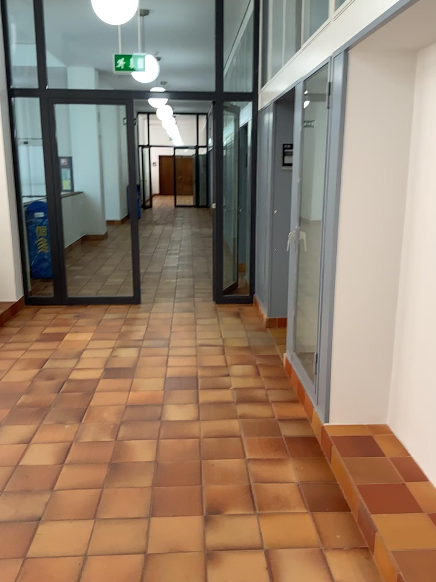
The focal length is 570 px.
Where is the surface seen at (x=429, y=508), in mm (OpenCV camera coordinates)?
(935, 962, 2477)

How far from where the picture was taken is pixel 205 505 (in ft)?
8.88

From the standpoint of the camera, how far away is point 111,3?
4.45 m

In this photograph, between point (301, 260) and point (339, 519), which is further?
point (301, 260)

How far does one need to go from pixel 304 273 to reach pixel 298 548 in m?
1.78

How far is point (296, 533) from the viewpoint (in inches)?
98.4

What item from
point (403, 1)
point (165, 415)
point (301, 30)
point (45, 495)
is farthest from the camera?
point (301, 30)

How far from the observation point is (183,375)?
14.3 ft

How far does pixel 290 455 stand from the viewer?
3.18 meters

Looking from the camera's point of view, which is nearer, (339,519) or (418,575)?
(418,575)

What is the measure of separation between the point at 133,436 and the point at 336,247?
1.63 metres

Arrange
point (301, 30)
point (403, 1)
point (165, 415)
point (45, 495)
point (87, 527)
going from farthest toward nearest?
1. point (301, 30)
2. point (165, 415)
3. point (45, 495)
4. point (87, 527)
5. point (403, 1)

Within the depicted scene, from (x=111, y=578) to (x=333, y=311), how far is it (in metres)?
1.76

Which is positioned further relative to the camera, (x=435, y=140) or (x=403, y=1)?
(x=435, y=140)

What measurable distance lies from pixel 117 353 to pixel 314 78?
2.72 metres

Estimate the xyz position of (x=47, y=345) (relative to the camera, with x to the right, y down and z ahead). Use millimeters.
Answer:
(-1498, 483, 5014)

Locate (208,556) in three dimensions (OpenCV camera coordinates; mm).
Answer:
(-42, 1106, 2346)

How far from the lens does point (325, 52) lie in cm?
303

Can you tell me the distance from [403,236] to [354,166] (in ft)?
1.50

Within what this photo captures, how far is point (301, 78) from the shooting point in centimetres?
349

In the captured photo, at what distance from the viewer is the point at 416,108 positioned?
290cm

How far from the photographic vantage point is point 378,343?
325 centimetres

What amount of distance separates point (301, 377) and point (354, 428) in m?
0.78
